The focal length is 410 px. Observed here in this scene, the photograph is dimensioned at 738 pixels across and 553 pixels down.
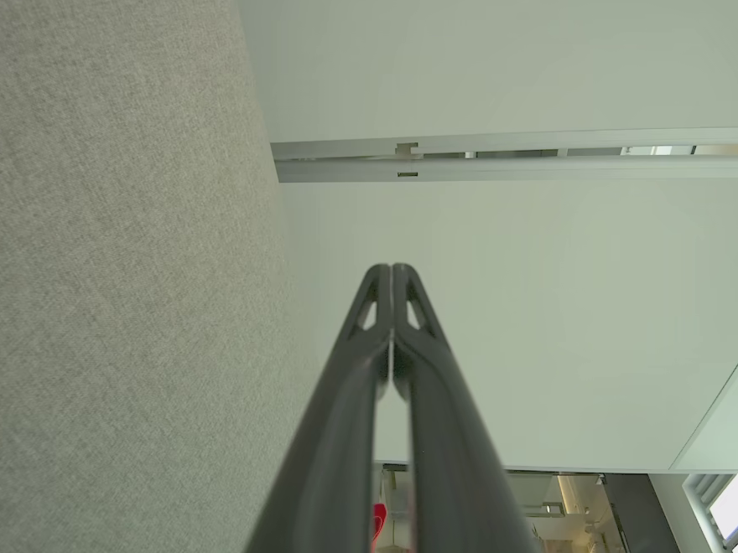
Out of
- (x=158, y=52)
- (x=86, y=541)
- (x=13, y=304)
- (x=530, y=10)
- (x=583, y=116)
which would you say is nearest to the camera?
(x=13, y=304)

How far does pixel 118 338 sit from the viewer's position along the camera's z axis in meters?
0.19

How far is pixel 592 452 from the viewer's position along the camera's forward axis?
1.12 m

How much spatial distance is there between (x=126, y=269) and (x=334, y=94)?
51.3cm

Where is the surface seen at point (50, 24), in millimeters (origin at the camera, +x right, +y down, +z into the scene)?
(-123, -98, 150)

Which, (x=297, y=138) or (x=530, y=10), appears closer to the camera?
(x=530, y=10)

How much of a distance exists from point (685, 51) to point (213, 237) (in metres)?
0.70

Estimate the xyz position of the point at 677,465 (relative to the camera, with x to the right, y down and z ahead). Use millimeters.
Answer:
(933, 574, 1208)

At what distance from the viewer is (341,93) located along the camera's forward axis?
618mm

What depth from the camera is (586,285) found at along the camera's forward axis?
2.641 feet

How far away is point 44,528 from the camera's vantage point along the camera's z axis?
15.7 cm

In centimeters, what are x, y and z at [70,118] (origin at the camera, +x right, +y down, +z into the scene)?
(-12.1, -6.4, 16.1)

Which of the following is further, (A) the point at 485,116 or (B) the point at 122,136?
(A) the point at 485,116

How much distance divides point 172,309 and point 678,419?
1254 mm

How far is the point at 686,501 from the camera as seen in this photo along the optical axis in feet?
10.59

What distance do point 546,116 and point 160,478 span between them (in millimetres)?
661

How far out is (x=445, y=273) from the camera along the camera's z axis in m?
0.81

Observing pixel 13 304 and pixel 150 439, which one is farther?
pixel 150 439

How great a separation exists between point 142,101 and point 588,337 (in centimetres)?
92.9

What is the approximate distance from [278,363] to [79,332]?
0.23 meters

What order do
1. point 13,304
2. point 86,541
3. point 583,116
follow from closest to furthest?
point 13,304, point 86,541, point 583,116

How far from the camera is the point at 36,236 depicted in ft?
0.49

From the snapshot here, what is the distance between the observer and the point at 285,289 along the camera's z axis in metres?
0.41
